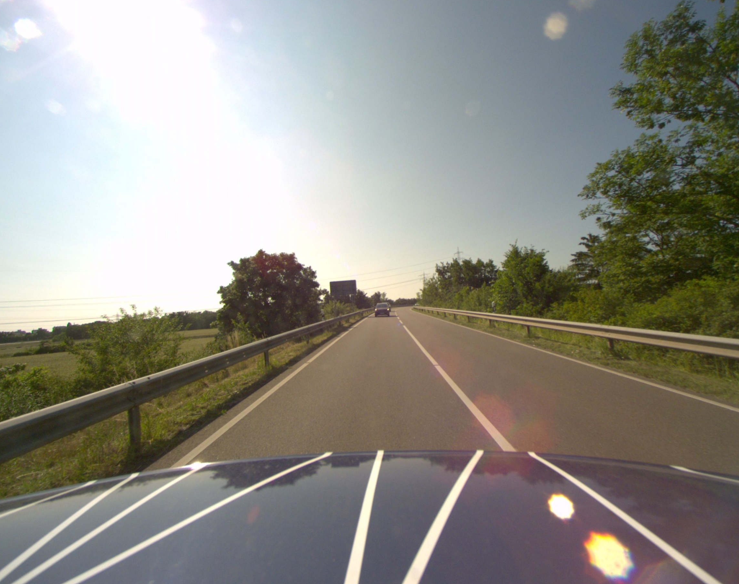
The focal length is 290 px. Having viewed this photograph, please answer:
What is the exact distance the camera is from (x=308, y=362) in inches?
333

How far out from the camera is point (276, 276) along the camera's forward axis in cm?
2023

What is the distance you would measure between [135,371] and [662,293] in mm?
26796

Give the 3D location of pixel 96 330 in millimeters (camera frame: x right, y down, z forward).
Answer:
(-10000, 1433, 11158)

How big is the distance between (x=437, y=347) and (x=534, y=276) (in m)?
9.37

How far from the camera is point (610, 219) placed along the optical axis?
880cm

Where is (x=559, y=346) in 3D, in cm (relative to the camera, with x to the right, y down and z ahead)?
(628, 180, 938)

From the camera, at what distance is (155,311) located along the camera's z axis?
1177 centimetres

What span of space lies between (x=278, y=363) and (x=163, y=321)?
24.6 ft

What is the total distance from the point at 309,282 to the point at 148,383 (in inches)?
534

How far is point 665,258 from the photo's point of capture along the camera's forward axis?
18.2 metres

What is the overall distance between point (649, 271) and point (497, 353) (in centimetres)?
1781

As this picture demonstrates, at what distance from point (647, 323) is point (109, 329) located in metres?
17.6

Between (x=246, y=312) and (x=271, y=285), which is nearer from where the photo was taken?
(x=271, y=285)

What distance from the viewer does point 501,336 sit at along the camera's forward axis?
12072 mm

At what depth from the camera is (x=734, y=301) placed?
6.26 m

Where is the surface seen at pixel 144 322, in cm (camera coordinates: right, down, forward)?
(-864, 117, 1163)

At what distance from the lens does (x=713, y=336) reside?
637 centimetres

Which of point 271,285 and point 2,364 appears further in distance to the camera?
point 2,364

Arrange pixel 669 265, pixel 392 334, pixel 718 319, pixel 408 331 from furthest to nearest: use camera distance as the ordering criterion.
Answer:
pixel 669 265, pixel 408 331, pixel 392 334, pixel 718 319

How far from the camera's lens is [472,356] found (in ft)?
27.3

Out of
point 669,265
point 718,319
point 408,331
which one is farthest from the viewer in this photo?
point 669,265

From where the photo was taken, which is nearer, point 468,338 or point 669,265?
point 468,338
